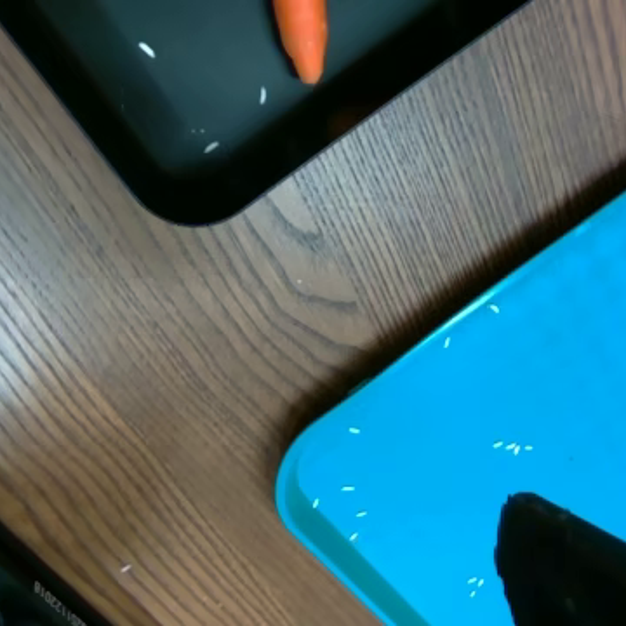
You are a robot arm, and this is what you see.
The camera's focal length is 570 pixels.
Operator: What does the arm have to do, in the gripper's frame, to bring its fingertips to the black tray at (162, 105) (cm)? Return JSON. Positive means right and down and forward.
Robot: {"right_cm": -2.5, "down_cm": -5.0, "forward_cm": 15.1}
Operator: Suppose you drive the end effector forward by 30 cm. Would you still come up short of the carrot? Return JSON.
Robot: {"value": false}
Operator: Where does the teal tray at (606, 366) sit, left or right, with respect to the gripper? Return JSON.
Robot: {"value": "right"}
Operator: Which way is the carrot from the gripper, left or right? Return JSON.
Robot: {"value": "right"}
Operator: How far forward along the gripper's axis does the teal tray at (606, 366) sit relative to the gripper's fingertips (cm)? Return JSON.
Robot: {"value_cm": 17.7}
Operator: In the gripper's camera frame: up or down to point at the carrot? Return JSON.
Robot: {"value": "up"}
